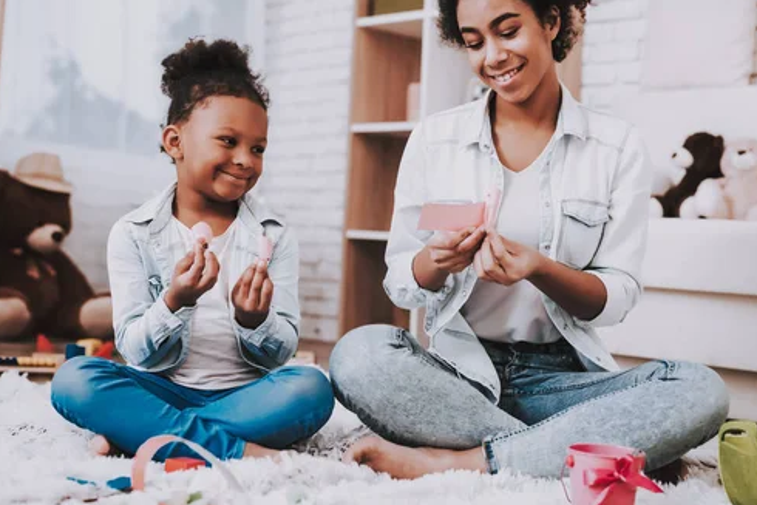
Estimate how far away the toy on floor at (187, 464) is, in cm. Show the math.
Endpoints: (163, 468), (205, 462)
Physical size: about 6.0 cm
Size in the image = sqrt((205 - 163)^2 + (468 - 462)^2) = 42 px
Focal length: about 910 px
Distance = focal length * physical size / size in the image = 910 * 6.0 / 42 = 130.0 cm
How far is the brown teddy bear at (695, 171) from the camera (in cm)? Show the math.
Endpoints: (652, 205), (723, 138)
Physical size: about 28.2 cm
Size in the image = sqrt((723 - 652)^2 + (205 - 138)^2) = 98 px
Distance = focal length * physical size / size in the image = 910 * 28.2 / 98 = 261.9 cm
